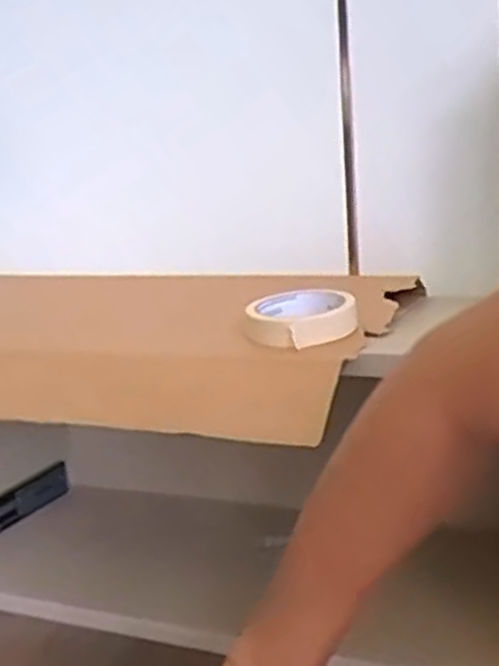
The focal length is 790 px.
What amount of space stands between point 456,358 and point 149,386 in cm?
27.3

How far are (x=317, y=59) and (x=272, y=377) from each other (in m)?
0.712

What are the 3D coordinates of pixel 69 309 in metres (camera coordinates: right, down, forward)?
(-0.210, -0.028, 0.943)

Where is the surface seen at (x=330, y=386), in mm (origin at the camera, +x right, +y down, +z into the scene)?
(64, 42, 620)

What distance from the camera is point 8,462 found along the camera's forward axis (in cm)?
103.4

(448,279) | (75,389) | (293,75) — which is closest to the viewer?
(75,389)

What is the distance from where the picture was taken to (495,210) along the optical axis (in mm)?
1012

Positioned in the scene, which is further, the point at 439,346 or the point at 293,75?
the point at 293,75

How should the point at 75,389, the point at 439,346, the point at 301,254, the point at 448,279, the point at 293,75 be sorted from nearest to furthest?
the point at 439,346, the point at 75,389, the point at 448,279, the point at 293,75, the point at 301,254

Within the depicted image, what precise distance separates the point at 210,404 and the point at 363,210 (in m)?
0.414

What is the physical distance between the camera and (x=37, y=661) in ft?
3.613

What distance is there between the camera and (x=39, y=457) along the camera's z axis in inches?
42.93

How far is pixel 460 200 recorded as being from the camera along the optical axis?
0.989m

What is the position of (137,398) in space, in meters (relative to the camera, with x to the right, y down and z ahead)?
(-0.085, 0.050, 0.611)

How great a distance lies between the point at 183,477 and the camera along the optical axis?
1.051 metres

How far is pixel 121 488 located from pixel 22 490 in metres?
0.152

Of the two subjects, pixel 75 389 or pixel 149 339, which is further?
pixel 149 339

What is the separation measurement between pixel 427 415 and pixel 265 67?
0.753m

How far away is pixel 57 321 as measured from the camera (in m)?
0.940

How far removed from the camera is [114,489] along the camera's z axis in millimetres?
1155

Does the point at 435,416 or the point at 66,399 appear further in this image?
the point at 66,399

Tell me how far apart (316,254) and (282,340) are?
90.4 cm

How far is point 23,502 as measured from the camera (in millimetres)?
1058
